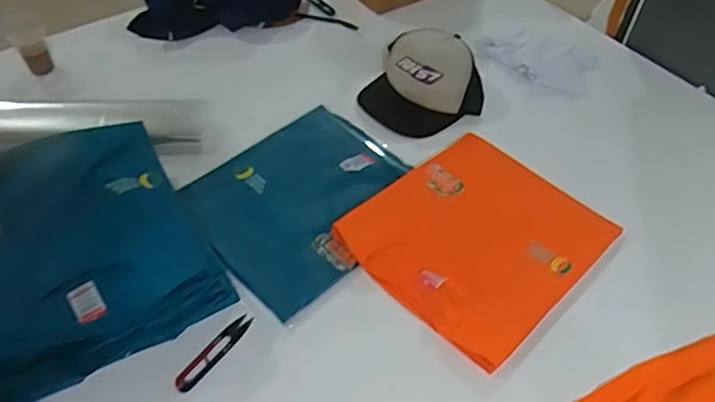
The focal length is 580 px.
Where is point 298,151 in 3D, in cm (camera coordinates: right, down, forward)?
(-9.4, -7.9, 92.6)

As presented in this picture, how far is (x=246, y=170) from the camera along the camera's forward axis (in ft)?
2.94

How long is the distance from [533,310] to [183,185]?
528mm

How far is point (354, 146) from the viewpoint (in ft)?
3.07

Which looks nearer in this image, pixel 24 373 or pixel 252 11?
pixel 24 373

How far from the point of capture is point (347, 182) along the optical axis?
89.2cm

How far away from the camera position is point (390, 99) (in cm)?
101.1

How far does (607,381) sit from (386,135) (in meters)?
0.51

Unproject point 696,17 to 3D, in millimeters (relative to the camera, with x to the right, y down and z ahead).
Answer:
(592, -320, 1017)

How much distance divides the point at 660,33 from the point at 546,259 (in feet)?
1.81

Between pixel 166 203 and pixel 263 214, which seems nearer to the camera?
pixel 166 203

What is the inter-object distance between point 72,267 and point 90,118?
0.35 meters

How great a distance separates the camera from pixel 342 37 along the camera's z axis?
112.7cm

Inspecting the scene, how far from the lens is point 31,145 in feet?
2.50

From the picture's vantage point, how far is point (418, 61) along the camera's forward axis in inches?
39.40

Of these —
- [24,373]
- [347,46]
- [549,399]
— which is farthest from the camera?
[347,46]

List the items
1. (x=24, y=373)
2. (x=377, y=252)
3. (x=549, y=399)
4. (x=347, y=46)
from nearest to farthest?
(x=24, y=373)
(x=549, y=399)
(x=377, y=252)
(x=347, y=46)

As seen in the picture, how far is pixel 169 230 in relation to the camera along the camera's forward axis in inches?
28.11

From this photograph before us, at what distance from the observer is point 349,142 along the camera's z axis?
0.94 meters

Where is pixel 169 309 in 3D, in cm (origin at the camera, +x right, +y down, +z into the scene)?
(-21.6, 12.4, 67.0)

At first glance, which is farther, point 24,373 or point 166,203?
point 166,203

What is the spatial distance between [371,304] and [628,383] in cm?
32.2

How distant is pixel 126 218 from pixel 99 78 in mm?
551
